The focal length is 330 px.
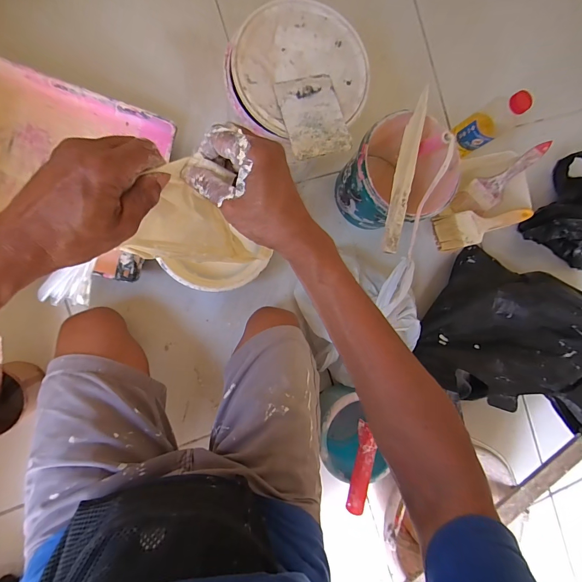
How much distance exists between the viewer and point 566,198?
0.726 metres

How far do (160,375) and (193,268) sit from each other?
0.203 metres

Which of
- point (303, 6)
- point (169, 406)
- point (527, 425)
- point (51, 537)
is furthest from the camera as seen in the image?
point (527, 425)

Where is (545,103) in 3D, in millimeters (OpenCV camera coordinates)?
(626, -462, 802)

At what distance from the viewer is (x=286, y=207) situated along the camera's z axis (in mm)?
250

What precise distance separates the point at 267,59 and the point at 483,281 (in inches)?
20.12

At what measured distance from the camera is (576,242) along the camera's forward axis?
0.665m

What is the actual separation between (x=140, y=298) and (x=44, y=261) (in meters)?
0.379

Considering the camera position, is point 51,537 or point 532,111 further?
point 532,111

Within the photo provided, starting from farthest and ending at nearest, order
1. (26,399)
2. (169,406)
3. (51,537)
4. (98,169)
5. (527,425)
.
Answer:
(527,425) → (169,406) → (26,399) → (51,537) → (98,169)

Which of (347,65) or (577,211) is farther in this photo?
(577,211)

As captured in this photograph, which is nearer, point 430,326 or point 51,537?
point 51,537

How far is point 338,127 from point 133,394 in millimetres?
450

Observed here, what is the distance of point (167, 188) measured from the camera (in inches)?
10.83

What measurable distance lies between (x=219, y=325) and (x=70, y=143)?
0.427m

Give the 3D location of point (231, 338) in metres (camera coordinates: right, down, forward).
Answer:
(-0.112, 0.089, 0.614)

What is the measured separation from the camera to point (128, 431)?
1.389 ft

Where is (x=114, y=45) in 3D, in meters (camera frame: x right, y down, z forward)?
(-0.312, -0.434, 0.576)

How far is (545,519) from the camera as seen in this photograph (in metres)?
1.183

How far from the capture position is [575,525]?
1116 mm

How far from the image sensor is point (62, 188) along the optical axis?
0.208 meters

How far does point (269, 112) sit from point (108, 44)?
396mm

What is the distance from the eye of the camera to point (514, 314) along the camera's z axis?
0.585m
